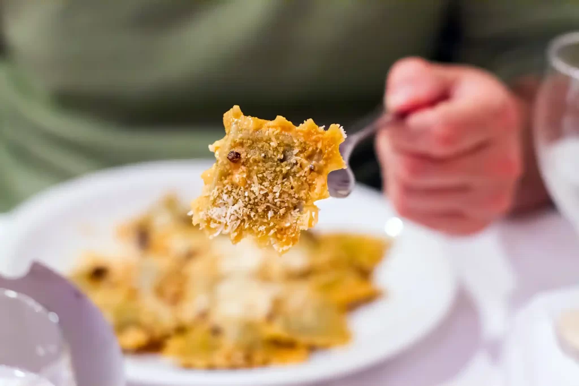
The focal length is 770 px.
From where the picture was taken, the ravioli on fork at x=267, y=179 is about 0.293m away.
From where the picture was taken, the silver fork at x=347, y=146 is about 0.337m away.
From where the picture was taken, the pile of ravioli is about 0.444m away.
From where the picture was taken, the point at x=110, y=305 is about 0.436m away.
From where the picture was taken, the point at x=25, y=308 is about 0.318m away.
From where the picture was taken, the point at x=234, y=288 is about 0.446m away.
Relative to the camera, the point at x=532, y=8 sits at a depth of 0.587m.
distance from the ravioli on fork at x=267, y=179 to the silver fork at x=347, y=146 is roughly 0.057m
